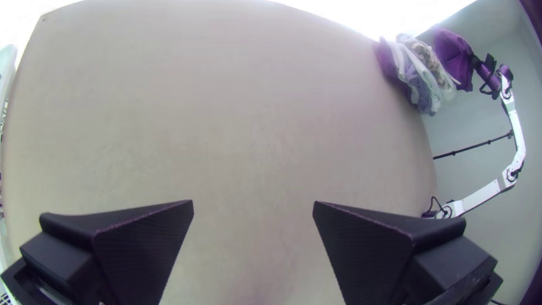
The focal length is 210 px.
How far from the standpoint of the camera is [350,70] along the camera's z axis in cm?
46.9

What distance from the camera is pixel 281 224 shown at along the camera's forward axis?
0.279 metres

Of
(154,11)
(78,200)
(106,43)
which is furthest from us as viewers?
(154,11)

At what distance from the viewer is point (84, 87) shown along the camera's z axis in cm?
18.3

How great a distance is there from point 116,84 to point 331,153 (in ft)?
1.182

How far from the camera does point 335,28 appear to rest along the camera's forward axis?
0.507 m

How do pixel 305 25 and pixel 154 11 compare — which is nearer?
pixel 154 11

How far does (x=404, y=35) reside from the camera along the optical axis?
54.5 centimetres

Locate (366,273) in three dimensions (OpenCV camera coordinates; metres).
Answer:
(0.037, 0.045, 0.062)

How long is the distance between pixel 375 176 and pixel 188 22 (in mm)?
482

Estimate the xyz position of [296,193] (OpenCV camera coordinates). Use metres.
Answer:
(0.039, 0.061, 0.302)

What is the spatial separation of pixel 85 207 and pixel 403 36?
93.9 cm

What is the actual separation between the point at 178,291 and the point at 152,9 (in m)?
0.446

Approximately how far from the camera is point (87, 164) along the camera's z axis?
0.565 feet

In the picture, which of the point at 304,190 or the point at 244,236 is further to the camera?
the point at 304,190

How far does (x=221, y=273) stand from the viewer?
0.222m

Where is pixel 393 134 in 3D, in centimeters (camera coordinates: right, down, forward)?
(34.6, -5.1, 50.2)

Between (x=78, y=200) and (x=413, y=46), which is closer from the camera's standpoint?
(x=78, y=200)

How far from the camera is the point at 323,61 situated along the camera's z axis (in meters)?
0.421

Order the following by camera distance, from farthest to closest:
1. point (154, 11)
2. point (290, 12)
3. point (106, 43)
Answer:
point (290, 12) → point (154, 11) → point (106, 43)

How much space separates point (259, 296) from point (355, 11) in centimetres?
90.3

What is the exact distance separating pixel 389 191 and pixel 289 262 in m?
0.315

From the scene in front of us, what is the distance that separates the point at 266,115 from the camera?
310mm
